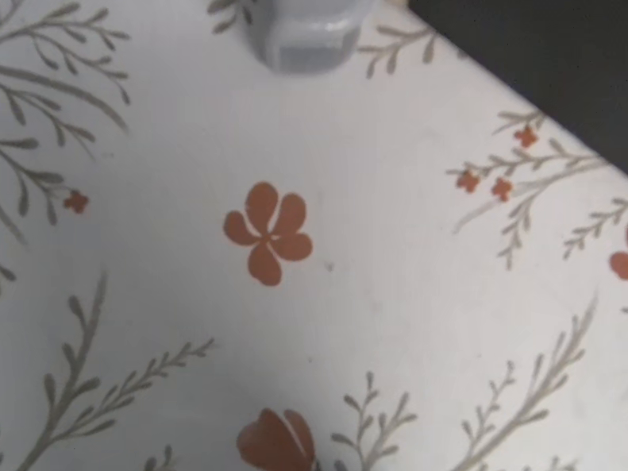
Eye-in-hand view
Query: At what distance from the camera does the spot at column 333, row 255 appear?
Result: 10.4 cm.
Query: Find the distance between the spot at column 468, row 442 and the camera.
Result: 10.3 cm.
Query: 5 cm — is the spot at column 410, row 45 closer than that to the camera?
Result: No.
